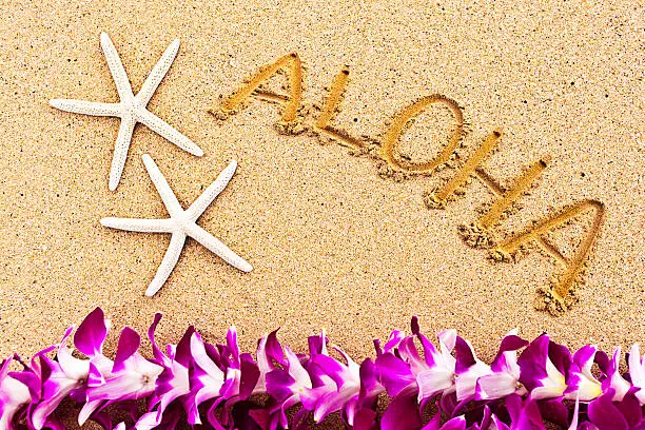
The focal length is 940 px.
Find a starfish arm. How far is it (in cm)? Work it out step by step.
Location: (120, 151)
Endpoints: (112, 190), (129, 116)
Apparent size = √((129 − 112)² + (190 − 116)²) = 76 px
Actual size ≈ 4.9 cm
Distance = focal length × actual size / apparent size = 940 × 4.9 / 76 = 60.6 cm
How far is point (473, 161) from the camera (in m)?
0.611
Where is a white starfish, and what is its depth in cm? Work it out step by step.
Location: (130, 106)
Endpoints: (104, 33), (115, 189)
Apparent size = √((115 − 104)² + (189 − 33)²) = 156 px
Actual size ≈ 10.2 cm
Distance = focal length × actual size / apparent size = 940 × 10.2 / 156 = 61.5 cm
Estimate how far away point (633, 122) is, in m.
0.608
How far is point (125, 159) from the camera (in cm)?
61.6
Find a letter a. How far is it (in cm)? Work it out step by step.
Location: (571, 264)
Endpoints: (546, 306), (584, 200)
Apparent size = √((584 − 546)² + (306 − 200)²) = 113 px
Actual size ≈ 7.2 cm
Distance = focal length × actual size / apparent size = 940 × 7.2 / 113 = 59.9 cm
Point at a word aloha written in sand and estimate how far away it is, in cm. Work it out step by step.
Location: (446, 158)
Endpoints: (253, 76), (588, 256)
Apparent size = √((588 − 253)² + (256 − 76)²) = 380 px
Actual size ≈ 24.7 cm
Distance = focal length × actual size / apparent size = 940 × 24.7 / 380 = 61.1 cm
